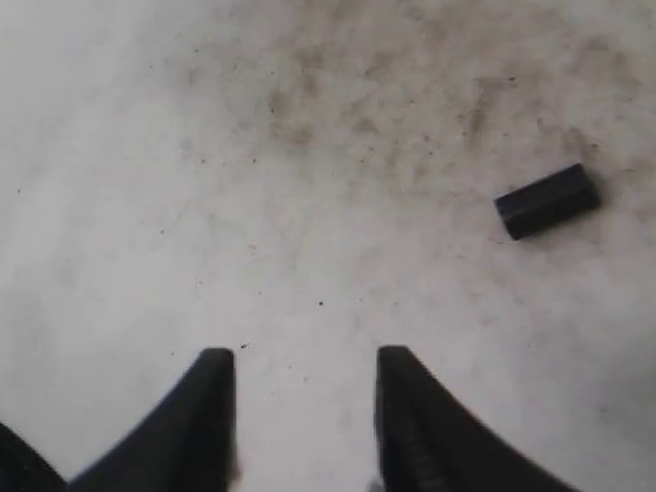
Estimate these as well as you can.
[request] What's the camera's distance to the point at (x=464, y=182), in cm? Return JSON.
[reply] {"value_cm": 26.0}
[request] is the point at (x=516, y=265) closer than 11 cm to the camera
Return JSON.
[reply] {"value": false}
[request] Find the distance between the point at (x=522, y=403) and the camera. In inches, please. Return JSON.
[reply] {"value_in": 9.7}
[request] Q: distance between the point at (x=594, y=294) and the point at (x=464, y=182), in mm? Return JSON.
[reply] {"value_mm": 65}
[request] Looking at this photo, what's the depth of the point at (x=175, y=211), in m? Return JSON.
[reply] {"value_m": 0.324}
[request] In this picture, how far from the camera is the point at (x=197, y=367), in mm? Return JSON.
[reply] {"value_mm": 106}
